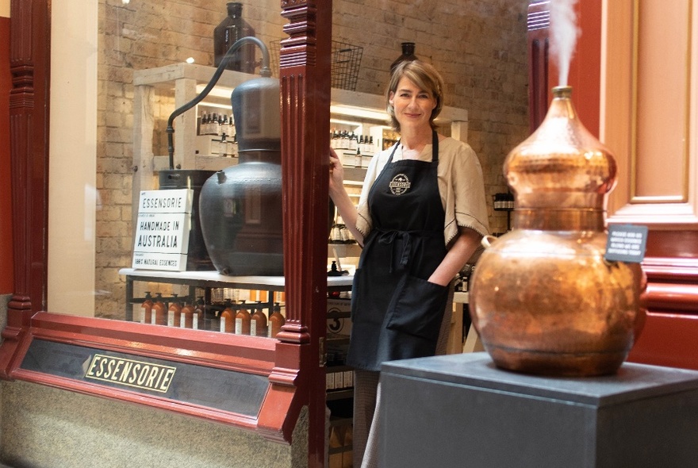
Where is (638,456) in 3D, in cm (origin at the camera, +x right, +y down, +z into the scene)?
(39, 30, 116)

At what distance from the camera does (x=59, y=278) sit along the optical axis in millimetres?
3943

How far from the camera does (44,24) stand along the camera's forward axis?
394 centimetres

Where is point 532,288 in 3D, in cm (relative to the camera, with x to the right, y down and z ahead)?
(25, 7, 119)

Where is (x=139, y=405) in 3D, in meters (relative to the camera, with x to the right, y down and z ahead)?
(-0.76, 0.62, 3.14)

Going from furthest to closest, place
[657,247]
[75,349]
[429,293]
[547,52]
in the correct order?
[75,349] → [429,293] → [547,52] → [657,247]

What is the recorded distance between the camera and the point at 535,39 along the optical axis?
2.09m

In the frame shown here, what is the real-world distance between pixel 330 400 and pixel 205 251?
717mm

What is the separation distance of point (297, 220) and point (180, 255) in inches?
32.5

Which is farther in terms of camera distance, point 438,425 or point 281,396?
point 281,396

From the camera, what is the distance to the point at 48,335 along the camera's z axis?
3734mm

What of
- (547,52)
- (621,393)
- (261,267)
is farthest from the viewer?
(261,267)

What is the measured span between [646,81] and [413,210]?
3.28 ft

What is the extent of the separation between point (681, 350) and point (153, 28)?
2692 mm

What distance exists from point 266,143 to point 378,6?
4.02m

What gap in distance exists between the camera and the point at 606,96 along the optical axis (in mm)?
1655

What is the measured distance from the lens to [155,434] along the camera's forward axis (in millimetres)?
3125

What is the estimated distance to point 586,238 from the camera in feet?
4.08

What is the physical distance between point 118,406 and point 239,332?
28.0 inches

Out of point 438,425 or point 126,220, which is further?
point 126,220

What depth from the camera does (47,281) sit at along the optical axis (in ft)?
12.9

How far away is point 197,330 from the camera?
122 inches

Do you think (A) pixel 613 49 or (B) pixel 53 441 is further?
(B) pixel 53 441
